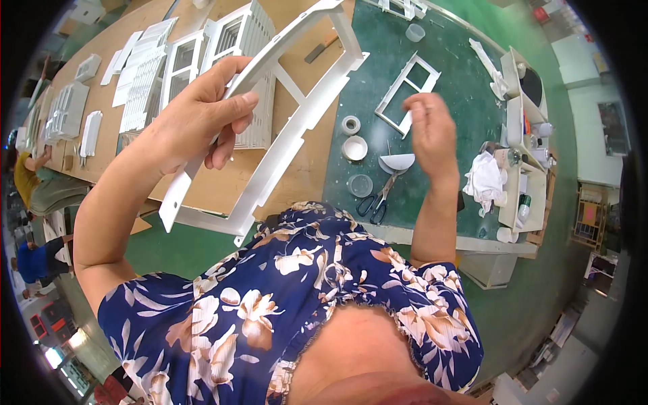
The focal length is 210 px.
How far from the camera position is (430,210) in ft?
0.93

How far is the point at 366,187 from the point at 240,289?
453mm

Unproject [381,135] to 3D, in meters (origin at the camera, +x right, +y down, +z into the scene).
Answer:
(0.187, -0.205, 0.591)

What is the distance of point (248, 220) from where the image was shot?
0.25 m

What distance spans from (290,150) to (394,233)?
0.49m

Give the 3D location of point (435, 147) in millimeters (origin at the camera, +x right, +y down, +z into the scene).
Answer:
(136, -65, 212)

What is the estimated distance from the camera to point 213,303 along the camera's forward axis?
0.563 ft

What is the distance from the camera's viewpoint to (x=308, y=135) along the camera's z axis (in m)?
0.57

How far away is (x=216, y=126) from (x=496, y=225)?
1.05 m

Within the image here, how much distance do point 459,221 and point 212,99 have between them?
82.0 centimetres

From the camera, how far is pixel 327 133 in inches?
22.67

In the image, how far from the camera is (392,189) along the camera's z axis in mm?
612

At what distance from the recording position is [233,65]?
0.14 metres

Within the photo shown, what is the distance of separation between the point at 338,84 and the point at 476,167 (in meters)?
0.67

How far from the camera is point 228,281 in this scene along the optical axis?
206mm

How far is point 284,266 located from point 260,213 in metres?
0.39

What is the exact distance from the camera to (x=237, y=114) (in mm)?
148

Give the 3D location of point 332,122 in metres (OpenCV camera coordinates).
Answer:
(0.037, -0.235, 0.571)
